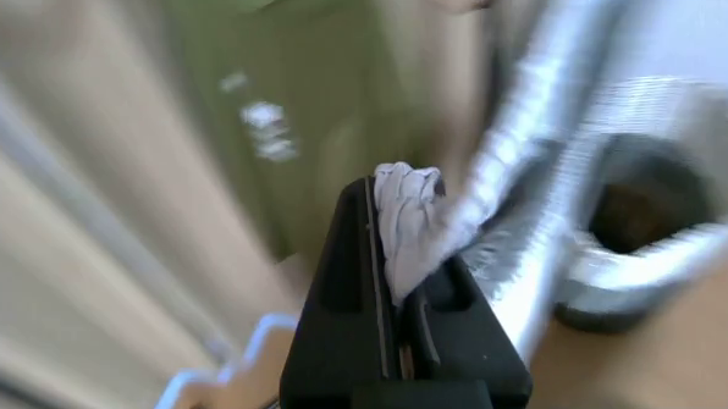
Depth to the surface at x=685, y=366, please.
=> 34.1 inches.
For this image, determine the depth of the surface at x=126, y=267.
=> 27.8 inches.
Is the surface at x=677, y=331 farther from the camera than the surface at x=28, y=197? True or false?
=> True.
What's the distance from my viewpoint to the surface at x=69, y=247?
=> 25.7 inches.
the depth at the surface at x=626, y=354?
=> 35.3 inches.
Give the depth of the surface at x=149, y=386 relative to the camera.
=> 38.1 inches.
